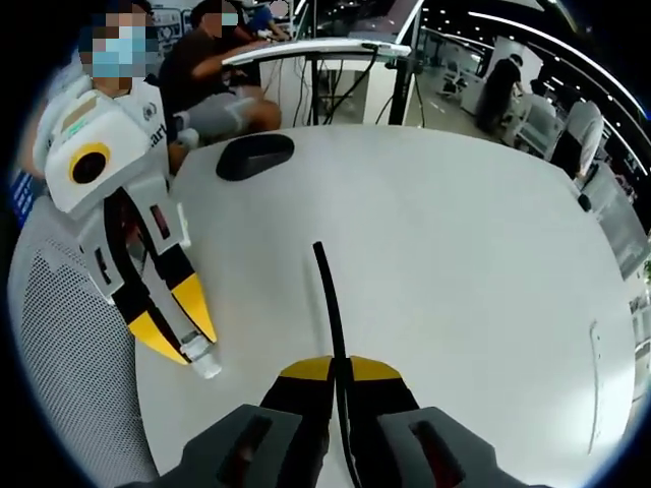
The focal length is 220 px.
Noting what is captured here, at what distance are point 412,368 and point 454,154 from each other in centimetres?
32.5

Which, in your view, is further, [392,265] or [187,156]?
[187,156]

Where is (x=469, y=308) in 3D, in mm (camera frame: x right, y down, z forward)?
(118, 49, 156)

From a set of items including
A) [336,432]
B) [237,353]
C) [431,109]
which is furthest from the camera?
[431,109]

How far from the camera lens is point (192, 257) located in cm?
17.0

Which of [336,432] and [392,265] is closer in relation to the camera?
[336,432]

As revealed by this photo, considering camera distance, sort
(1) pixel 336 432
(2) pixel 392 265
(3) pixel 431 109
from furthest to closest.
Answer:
(3) pixel 431 109 → (2) pixel 392 265 → (1) pixel 336 432

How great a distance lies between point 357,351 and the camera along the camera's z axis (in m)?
0.139

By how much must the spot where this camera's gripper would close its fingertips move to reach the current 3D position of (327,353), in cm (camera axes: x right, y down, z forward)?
(-0.9, 0.8, 1.2)

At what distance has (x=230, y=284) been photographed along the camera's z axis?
6.31 inches

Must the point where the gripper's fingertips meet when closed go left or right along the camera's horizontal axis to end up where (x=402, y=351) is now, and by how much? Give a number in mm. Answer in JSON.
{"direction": "right", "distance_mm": 45}

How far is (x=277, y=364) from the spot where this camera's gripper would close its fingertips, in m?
0.046

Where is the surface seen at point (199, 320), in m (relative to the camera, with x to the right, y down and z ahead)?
(-0.086, 0.043, 0.113)

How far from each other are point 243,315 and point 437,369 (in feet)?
0.499

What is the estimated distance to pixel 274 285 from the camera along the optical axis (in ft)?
0.533

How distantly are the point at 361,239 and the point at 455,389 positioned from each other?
0.497 ft

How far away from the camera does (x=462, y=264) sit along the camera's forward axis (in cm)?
17.9

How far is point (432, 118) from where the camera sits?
84.10 inches

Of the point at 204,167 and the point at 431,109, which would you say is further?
the point at 431,109

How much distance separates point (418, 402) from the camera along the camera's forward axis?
0.388ft

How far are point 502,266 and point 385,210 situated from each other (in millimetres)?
146

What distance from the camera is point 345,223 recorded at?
19.8 centimetres

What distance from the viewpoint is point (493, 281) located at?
0.171m

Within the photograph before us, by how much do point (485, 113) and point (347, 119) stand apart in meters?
2.241

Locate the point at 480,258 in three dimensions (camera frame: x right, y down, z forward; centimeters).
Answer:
(15.0, 0.6, 18.4)

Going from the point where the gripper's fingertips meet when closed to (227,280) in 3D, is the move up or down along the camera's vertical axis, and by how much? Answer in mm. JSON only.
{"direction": "up", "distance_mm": 39}

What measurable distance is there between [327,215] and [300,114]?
134.8 centimetres
